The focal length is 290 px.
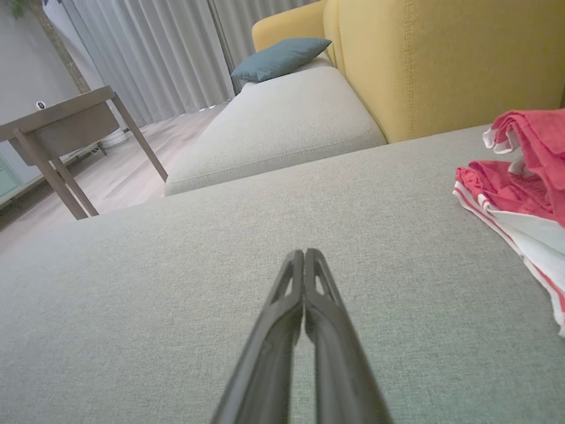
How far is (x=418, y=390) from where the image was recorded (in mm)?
158

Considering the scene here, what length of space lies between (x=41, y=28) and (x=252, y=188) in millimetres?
3822

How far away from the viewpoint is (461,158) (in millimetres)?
346

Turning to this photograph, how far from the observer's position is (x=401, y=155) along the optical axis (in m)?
0.40

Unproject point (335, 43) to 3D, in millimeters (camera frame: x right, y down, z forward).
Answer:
(287, -913, 1618)

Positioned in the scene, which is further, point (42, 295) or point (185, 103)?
point (185, 103)

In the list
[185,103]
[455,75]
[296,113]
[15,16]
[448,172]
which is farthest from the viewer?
[185,103]

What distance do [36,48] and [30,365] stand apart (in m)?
3.80

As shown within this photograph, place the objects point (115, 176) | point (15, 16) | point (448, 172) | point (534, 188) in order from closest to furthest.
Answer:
point (534, 188) < point (448, 172) < point (115, 176) < point (15, 16)

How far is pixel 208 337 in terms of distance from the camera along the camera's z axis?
230mm

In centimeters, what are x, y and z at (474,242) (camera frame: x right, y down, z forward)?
(15.8, 2.5, 22.7)

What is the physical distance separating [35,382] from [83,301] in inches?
3.46

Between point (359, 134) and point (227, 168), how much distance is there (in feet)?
1.02

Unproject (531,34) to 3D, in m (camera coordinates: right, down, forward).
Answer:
(0.404, -0.290, 0.449)

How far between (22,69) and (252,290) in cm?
365.5

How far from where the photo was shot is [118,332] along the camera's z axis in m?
0.27

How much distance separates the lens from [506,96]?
502 millimetres

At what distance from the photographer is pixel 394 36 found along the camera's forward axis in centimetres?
51.9

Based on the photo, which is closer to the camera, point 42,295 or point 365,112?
point 42,295

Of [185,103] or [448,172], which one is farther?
[185,103]

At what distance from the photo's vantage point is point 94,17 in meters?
3.42

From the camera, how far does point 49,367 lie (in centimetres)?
26.0

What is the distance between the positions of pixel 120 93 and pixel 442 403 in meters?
4.53
